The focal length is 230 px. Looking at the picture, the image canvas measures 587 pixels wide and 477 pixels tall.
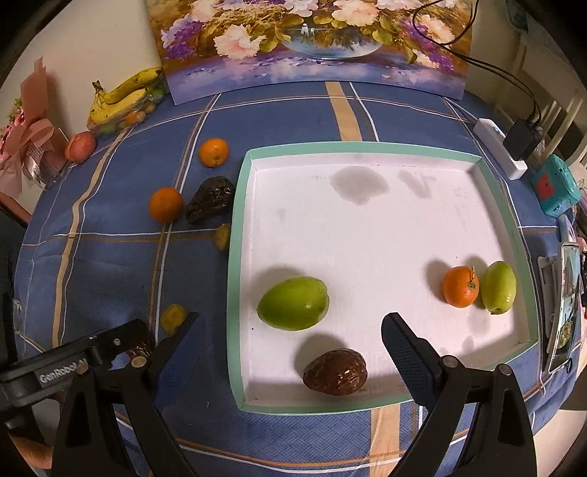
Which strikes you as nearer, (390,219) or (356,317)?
(356,317)

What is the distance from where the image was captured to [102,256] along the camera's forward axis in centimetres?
21.2

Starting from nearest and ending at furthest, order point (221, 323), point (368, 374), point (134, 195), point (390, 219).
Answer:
point (368, 374) < point (221, 323) < point (390, 219) < point (134, 195)

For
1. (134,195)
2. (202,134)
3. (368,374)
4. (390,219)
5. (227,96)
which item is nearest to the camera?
(368,374)

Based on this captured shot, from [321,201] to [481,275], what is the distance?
182 mm

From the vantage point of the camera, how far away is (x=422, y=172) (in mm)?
216

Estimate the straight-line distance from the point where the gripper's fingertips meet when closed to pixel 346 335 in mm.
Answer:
60

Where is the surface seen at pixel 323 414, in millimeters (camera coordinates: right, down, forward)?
(20, 106, 119)

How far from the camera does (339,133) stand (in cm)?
24.0

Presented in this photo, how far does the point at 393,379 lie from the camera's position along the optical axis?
14.6cm

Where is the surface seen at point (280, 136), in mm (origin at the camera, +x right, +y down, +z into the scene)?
(-15, -140, 248)

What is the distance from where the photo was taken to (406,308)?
166 mm

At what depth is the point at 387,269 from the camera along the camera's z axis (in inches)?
7.07

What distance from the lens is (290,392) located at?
0.15 m

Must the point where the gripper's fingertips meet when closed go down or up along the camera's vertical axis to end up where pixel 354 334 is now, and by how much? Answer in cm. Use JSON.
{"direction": "down", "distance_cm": 2.8}

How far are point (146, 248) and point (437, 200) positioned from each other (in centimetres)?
31.9

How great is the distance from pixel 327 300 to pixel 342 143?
15.3 cm

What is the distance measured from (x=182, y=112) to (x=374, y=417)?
0.49 metres

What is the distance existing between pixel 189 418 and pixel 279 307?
0.449 feet

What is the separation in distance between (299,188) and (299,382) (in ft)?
0.57

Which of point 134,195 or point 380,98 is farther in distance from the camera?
point 380,98

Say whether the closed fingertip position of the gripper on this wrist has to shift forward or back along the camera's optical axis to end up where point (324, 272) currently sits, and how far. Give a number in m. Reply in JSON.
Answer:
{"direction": "forward", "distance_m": 0.054}

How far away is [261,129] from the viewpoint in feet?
0.84

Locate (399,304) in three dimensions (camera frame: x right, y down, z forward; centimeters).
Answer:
(8.8, 4.3, 16.8)

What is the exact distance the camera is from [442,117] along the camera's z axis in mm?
261

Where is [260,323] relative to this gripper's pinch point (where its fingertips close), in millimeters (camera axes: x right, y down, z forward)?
(-27, 21, 43)

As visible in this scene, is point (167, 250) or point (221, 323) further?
point (167, 250)
